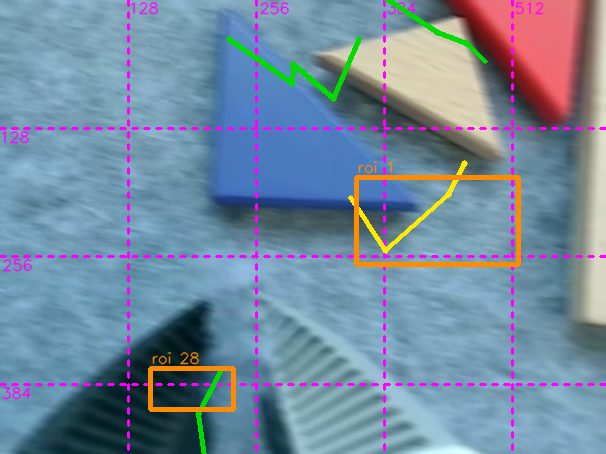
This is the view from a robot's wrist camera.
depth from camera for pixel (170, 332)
Approximately 11.0 cm.
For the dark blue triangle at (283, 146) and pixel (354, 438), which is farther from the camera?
It would be the dark blue triangle at (283, 146).
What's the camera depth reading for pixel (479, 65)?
Approximately 13.6 cm.
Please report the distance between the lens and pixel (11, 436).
About 12.6 cm.
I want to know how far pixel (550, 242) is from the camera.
Looks like 13.4 cm.
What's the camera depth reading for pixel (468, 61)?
I'd say 12.9 cm.
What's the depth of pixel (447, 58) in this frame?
I'd estimate 12.9 cm.
